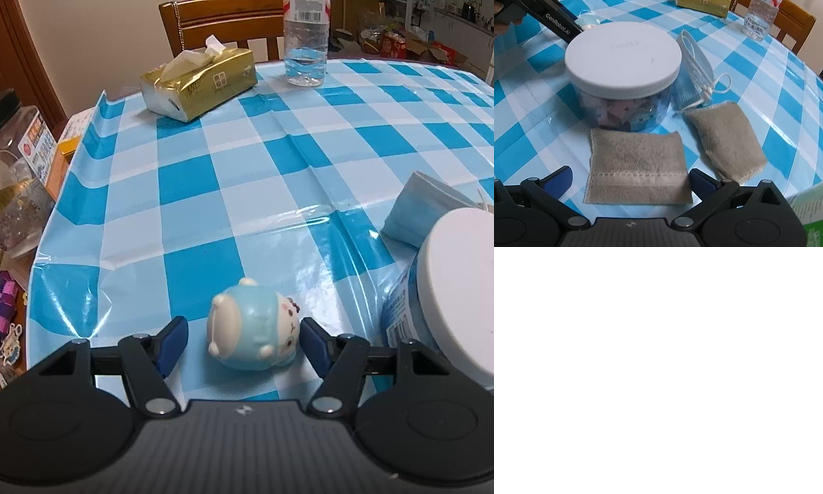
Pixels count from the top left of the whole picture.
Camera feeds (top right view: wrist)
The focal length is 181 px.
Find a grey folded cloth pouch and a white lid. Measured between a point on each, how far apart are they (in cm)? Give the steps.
Grey folded cloth pouch: at (637, 169), depth: about 13.3 cm
White lid: at (623, 64), depth: about 12.5 cm
Gap across the image: about 7.7 cm
Depth gap = 13.3 - 12.5 = 0.8 cm
Total distance = sqrt(gap across the image^2 + depth gap^2) = sqrt(7.7^2 + 0.8^2) = 7.7 cm
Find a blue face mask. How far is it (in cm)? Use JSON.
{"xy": [696, 75], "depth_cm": 16.7}
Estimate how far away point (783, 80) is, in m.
0.24
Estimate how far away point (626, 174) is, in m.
0.13
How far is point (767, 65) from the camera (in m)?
0.26
